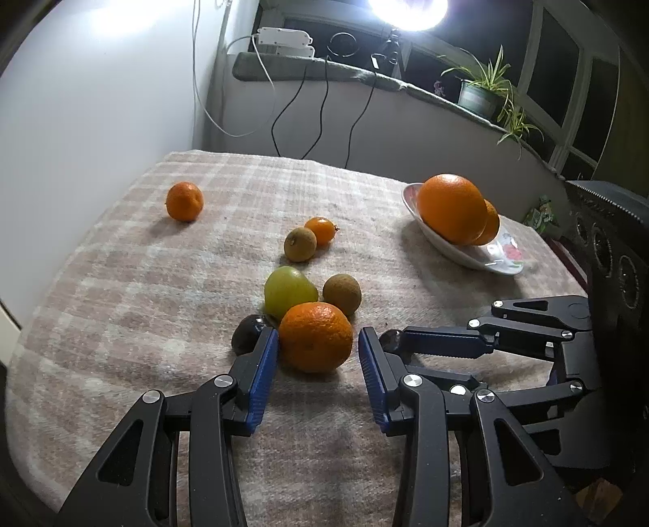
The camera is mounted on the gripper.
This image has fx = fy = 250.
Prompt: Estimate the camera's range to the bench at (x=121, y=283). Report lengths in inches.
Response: Approx. 5.5 in

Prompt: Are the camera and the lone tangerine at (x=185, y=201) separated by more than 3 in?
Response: Yep

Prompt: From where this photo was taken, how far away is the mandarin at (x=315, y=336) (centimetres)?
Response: Approx. 11.8 cm

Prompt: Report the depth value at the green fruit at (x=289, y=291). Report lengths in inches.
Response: Approx. 5.6 in

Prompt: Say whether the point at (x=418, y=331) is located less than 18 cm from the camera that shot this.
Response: Yep

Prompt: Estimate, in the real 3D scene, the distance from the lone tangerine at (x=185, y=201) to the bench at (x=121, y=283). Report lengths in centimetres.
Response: Approx. 9.2 cm

